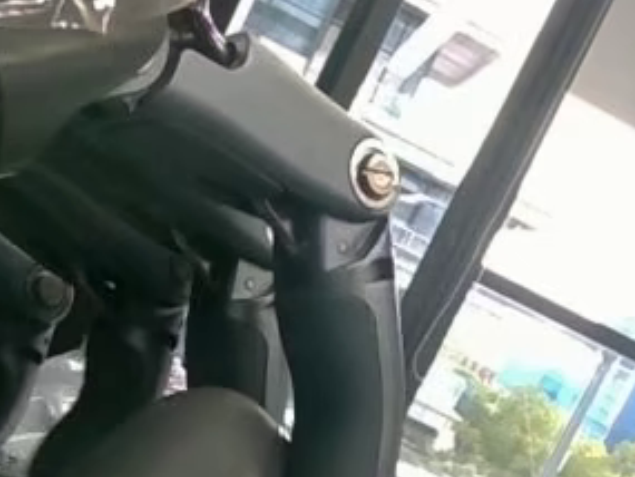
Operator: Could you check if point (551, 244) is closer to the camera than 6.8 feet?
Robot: No.
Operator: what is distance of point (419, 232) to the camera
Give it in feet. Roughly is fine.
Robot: 11
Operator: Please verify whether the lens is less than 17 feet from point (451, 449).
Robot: Yes.
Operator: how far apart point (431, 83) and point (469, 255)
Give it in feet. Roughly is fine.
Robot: 2
